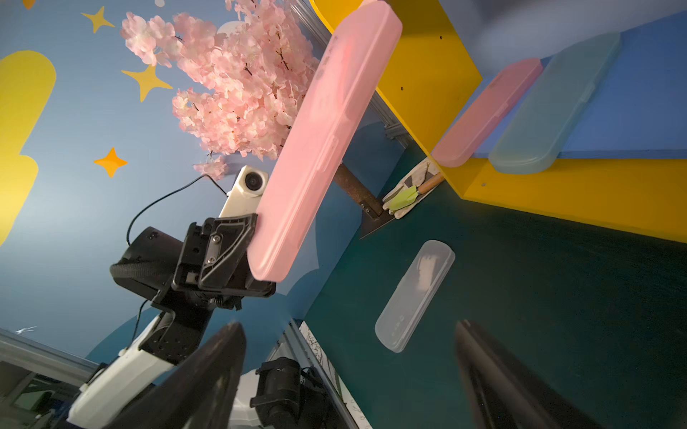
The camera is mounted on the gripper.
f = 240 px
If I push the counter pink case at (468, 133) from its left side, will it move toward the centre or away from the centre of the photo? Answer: away from the centre
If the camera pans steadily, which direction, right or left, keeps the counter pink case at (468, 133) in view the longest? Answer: right
